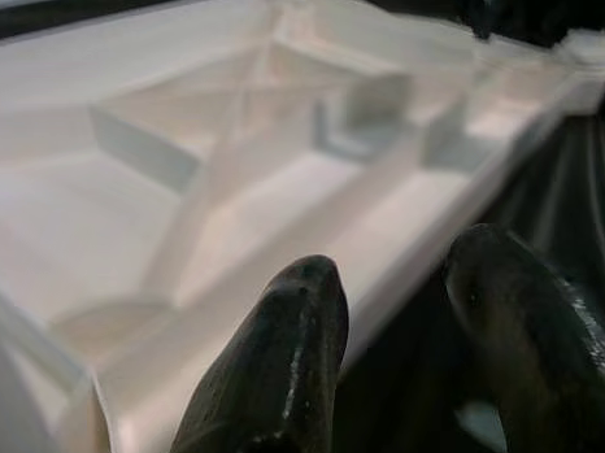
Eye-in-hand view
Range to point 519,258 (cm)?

approximately 7.9 centimeters

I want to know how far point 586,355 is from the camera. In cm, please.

approximately 5.9 centimeters

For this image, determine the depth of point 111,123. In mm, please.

approximately 293 millimeters

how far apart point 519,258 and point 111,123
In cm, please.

approximately 26.1 centimeters

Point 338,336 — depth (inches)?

approximately 3.3 inches

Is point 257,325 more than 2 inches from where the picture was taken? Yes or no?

yes

